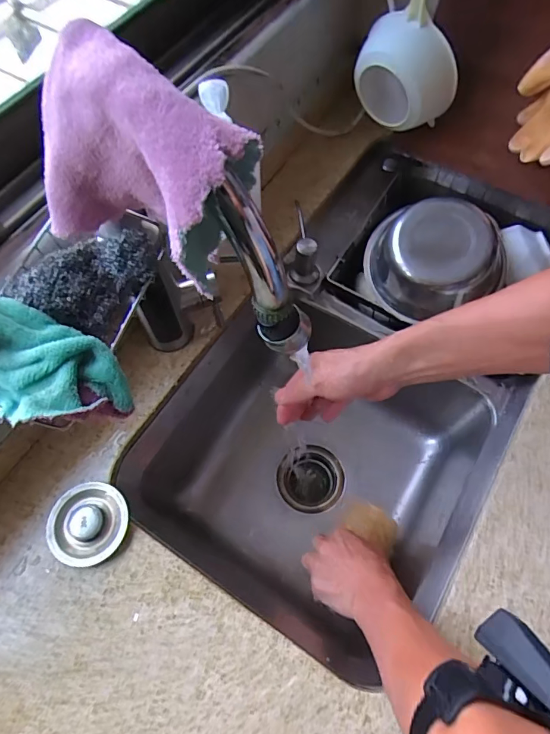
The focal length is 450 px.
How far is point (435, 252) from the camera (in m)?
0.55
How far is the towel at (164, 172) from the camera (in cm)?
24.7
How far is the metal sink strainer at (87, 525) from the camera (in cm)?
47.6
